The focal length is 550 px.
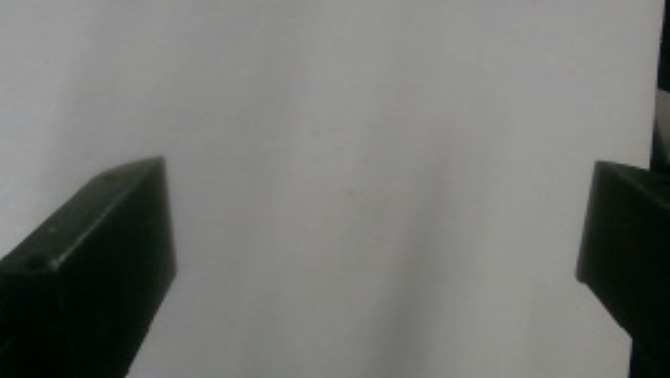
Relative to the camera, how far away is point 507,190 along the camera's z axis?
167 mm

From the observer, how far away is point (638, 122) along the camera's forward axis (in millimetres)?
170

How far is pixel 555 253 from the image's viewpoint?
0.167m

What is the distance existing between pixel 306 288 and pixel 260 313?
0.050 feet

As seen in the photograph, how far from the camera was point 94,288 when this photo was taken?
76mm

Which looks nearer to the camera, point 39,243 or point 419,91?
point 39,243

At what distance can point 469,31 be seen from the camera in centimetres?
16.9

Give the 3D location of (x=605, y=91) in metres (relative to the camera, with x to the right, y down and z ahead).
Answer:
(0.084, -0.030, 0.170)

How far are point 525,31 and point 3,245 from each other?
171 millimetres

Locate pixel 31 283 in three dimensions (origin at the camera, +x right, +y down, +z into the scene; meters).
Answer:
(-0.037, 0.012, 0.066)

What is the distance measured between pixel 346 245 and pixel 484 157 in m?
0.050

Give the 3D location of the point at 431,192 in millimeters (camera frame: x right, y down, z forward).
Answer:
(29, 1, 166)

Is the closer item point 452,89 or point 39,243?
point 39,243

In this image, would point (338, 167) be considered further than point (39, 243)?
Yes

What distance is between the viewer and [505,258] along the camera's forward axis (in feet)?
0.544

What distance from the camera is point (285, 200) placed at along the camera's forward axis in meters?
0.164

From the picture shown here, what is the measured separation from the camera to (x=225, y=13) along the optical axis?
0.545 ft

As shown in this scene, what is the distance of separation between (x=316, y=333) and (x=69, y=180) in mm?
86

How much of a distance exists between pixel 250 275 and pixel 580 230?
0.100 metres

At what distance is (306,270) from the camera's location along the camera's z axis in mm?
163

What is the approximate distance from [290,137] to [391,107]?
3.2 centimetres
